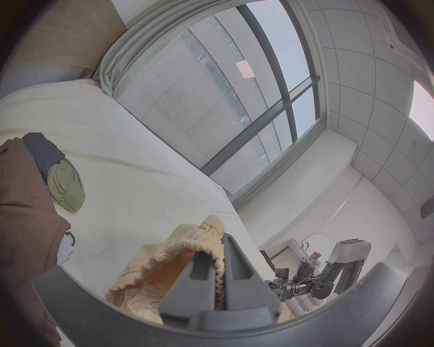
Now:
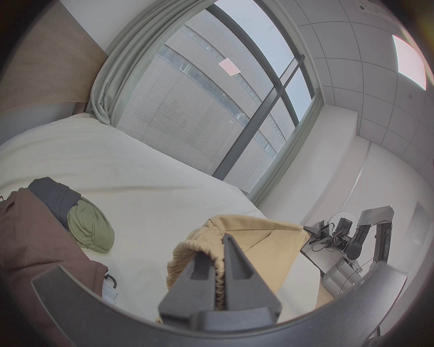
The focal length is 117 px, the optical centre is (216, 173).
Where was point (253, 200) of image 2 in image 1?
[234, 203]
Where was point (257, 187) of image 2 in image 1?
[242, 191]
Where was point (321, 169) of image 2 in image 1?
[308, 189]
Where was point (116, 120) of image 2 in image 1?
[118, 94]
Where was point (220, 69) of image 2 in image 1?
[236, 69]
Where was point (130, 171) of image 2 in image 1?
[117, 145]
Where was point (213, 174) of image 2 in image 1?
[201, 168]
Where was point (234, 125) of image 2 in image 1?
[234, 125]
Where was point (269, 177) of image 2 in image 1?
[256, 185]
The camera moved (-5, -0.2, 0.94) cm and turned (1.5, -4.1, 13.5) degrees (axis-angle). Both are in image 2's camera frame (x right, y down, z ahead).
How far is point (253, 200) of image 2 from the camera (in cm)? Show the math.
Match in image 1: (234, 203)
Lens distortion: small
Without the rotation = (234, 203) rotated by (-1.5, 4.1, -13.5) degrees = (250, 201)
Disparity in x = 250 − 253 = -3 px, too small to triangulate
Estimated depth ≈ 191.3 cm
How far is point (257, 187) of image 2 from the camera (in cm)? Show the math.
Match in image 1: (242, 191)
Lens distortion: small
Without the rotation = (242, 191) rotated by (-1.5, 4.1, -13.5) degrees = (255, 187)
Disparity in x = 255 − 257 = -2 px, too small to triangulate
Estimated depth ≈ 186.1 cm
